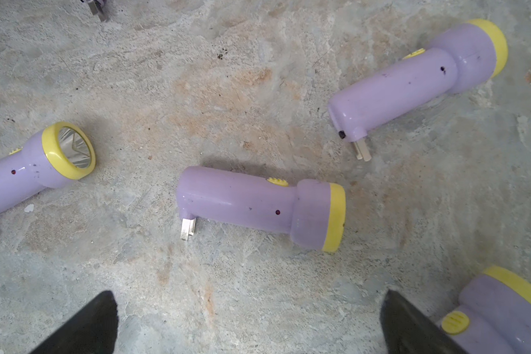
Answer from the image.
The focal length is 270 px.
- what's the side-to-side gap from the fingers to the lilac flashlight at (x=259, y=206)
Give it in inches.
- right: 0.3 inches
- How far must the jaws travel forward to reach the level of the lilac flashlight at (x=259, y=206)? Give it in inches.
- about 3.6 inches
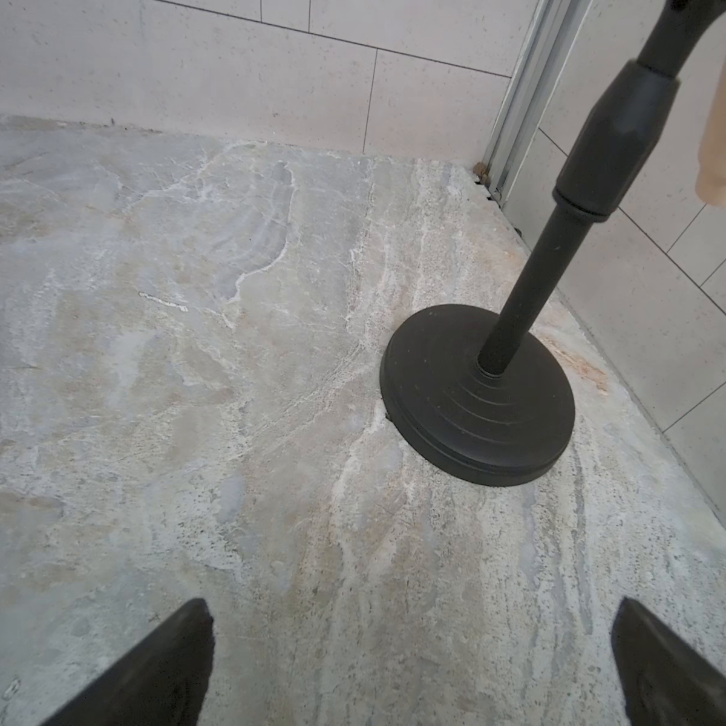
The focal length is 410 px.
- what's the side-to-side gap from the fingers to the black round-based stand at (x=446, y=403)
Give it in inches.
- right: 0.8 inches
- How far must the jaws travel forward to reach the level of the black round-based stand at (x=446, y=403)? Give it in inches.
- about 5.1 inches
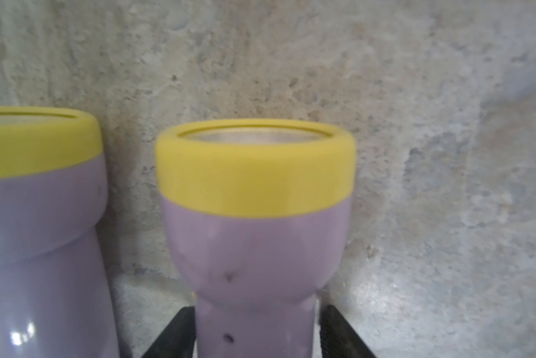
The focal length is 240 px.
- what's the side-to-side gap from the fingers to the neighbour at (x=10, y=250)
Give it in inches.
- left: 2.4 inches
